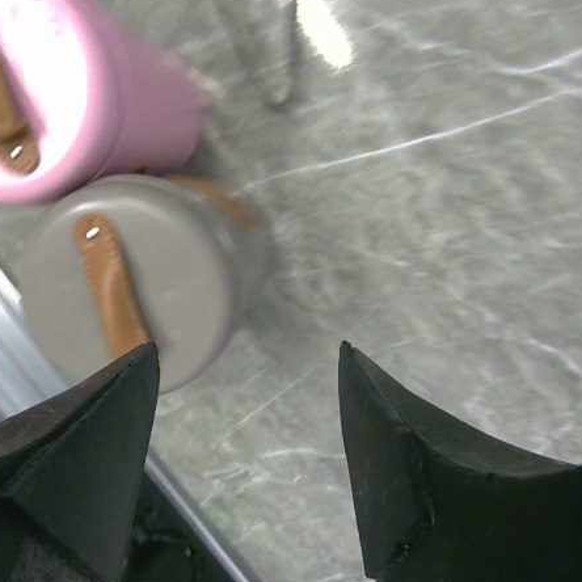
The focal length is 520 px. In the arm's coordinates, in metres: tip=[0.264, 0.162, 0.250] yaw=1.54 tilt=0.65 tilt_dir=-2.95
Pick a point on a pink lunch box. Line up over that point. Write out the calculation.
Pink lunch box: at (22, 97)
Spot straight below the gripper: (314, 237)
Error right in the picture: about -0.116 m
Error up in the picture: about 0.082 m
Picture right, in the arm's axes = (cos(yaw), sin(yaw)) = (cos(1.54), sin(1.54)) = (0.031, 1.000)
Picture up, in the arm's axes = (-sin(yaw), cos(yaw)) = (-1.000, 0.031)
Move = error right * picture right + error up * picture up = -0.116 * (0.031, 1.000) + 0.082 * (-1.000, 0.031) = (-0.086, -0.113) m
Target = tip + move = (0.264, 0.162) + (-0.086, -0.113) = (0.178, 0.049) m
Distance to move = sqrt((-0.086)^2 + (-0.113)^2) = 0.142 m
Already lined up (within 0.02 m)? 0.142 >= 0.02, so no
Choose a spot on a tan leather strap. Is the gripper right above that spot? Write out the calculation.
Tan leather strap: at (1, 125)
Spot straight below the gripper: (314, 237)
Error right in the picture: about -0.121 m
Error up in the picture: about 0.070 m
Picture right, in the arm's axes = (cos(yaw), sin(yaw)) = (cos(1.54), sin(1.54)) = (0.031, 1.000)
Picture up, in the arm's axes = (-sin(yaw), cos(yaw)) = (-1.000, 0.031)
Move = error right * picture right + error up * picture up = -0.121 * (0.031, 1.000) + 0.070 * (-1.000, 0.031) = (-0.074, -0.119) m
Target = tip + move = (0.264, 0.162) + (-0.074, -0.119) = (0.190, 0.043) m
Distance to move = sqrt((-0.074)^2 + (-0.119)^2) = 0.140 m
Lined up (within 0.02 m)? 0.140 >= 0.02, so no
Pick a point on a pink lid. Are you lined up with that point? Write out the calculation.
Pink lid: at (58, 59)
Spot straight below the gripper: (314, 237)
Error right in the picture: about -0.099 m
Error up in the picture: about 0.097 m
Picture right, in the arm's axes = (cos(yaw), sin(yaw)) = (cos(1.54), sin(1.54)) = (0.031, 1.000)
Picture up, in the arm's axes = (-sin(yaw), cos(yaw)) = (-1.000, 0.031)
Move = error right * picture right + error up * picture up = -0.099 * (0.031, 1.000) + 0.097 * (-1.000, 0.031) = (-0.100, -0.096) m
Target = tip + move = (0.264, 0.162) + (-0.100, -0.096) = (0.164, 0.066) m
Distance to move = sqrt((-0.100)^2 + (-0.096)^2) = 0.139 m
Lined up (within 0.02 m)? 0.139 >= 0.02, so no
